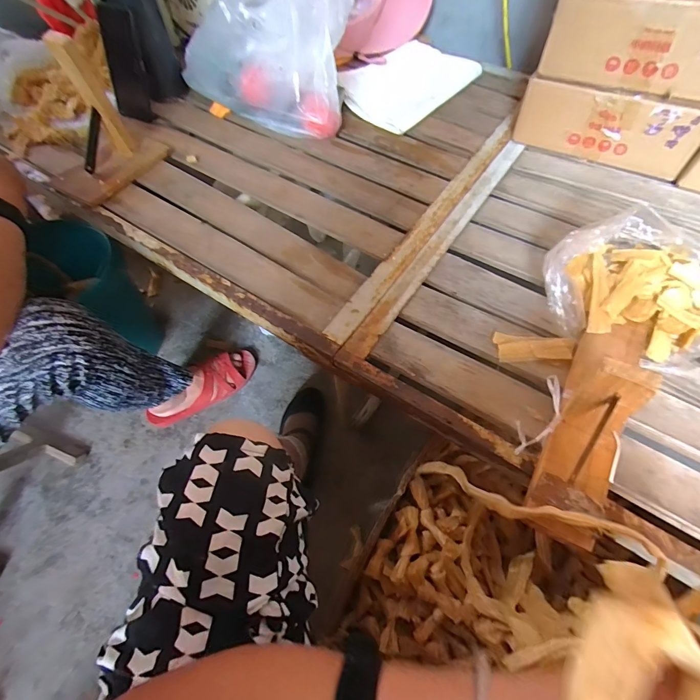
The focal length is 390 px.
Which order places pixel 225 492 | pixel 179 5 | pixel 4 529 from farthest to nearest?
pixel 179 5, pixel 4 529, pixel 225 492

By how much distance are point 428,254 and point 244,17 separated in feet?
1.704

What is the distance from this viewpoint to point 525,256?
0.553 metres

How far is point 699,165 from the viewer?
570 mm

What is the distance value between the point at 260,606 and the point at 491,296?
42.9 centimetres

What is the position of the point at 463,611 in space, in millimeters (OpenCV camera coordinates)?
(124, 287, 424)

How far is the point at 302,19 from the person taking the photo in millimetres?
629

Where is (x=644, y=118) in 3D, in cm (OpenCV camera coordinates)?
(44.2, -34.6, 57.9)

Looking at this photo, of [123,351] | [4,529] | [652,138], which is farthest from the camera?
[4,529]

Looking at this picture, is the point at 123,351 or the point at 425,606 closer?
the point at 425,606

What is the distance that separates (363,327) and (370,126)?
456 mm

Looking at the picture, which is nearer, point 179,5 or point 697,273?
point 697,273

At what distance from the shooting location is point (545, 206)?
1.983ft

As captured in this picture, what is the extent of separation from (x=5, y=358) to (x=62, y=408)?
47.9cm

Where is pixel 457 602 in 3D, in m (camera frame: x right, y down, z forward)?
(0.119, 0.281, 0.431)

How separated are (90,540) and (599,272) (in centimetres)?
93.3

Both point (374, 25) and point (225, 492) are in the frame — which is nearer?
point (225, 492)

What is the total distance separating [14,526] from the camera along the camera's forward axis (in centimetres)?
71.5

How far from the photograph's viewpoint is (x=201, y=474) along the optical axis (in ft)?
1.085

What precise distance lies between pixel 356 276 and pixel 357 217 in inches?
4.73

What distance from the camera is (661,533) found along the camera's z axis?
36.2cm

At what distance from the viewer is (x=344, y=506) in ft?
2.465

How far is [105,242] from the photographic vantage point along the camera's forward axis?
76.6 centimetres
